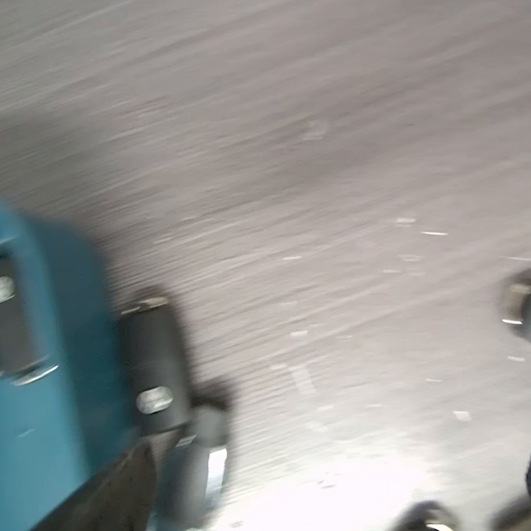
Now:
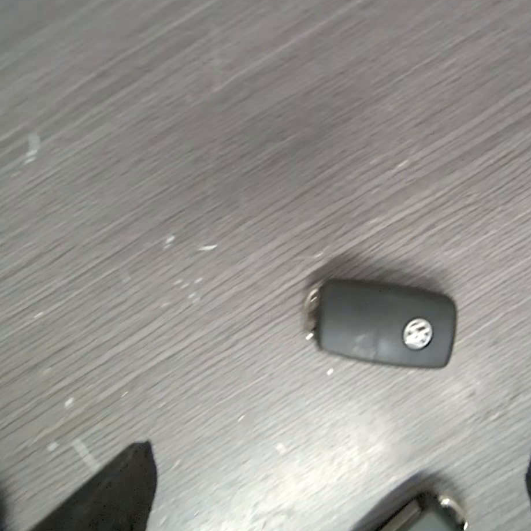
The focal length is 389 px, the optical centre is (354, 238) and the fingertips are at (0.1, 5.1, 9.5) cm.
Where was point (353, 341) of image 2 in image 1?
out of view
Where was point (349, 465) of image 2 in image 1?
[519, 446]
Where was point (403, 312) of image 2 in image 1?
out of view
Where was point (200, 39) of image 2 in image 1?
[462, 72]
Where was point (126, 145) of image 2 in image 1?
[388, 141]
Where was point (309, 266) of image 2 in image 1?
[519, 266]
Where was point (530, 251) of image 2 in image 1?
out of view
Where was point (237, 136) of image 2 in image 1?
[476, 150]
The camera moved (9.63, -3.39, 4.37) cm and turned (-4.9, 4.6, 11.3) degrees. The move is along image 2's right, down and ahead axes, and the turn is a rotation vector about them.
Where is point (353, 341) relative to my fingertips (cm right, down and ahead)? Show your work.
In image 1: out of view, so can't triangulate
Depth: about 17.5 cm
Right of the camera: about 0.0 cm
Down from the camera: about 4.3 cm
From the fingertips = (right, down, depth) - fingertips = (0.0, 4.3, 17.5) - (0.1, 5.1, 9.5) = (-0.1, -0.8, 8.0) cm
Between the fingers? no
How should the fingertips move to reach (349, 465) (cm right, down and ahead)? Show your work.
In image 1: (519, 446)
Lens distortion: small
Corrected for the turn = (519, 446) rotated by (4.9, -4.6, -11.3) degrees = (510, 369)
Shift in x = 510 - 349 = 161 px
Pixels from centre = 510 - 354 = 156 px
Depth = (focal length * move right - pixels from centre * move ahead) / shift = (389 * 9.63 - 156 * 4.37) / 161 = (3746.07 - 681.72) / 161 = 3064.35 / 161 = 19.0 cm
Right of the camera: about -0.2 cm
Down from the camera: about 10.3 cm
From the fingertips = (right, down, depth) - fingertips = (-0.2, 10.3, 19.0) - (0.1, 5.1, 9.5) = (-0.3, 5.2, 9.5) cm
Between the fingers? no
